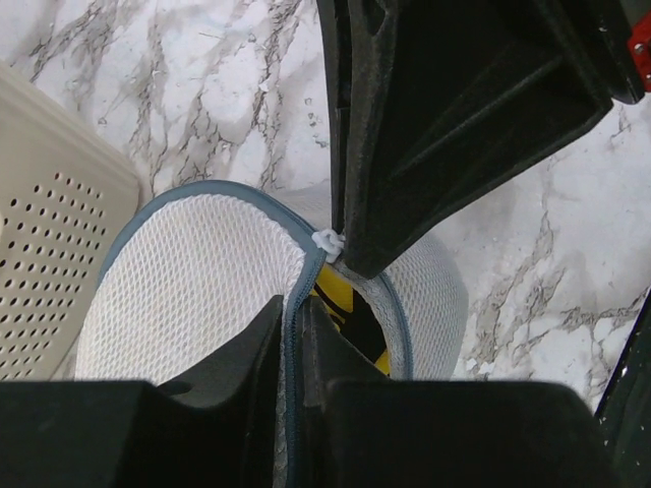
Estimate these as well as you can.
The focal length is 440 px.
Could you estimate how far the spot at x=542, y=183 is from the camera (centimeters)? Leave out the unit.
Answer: 31.5
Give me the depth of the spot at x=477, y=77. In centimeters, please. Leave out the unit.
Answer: 10.8
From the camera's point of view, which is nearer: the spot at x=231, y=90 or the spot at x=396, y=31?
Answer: spot at x=396, y=31
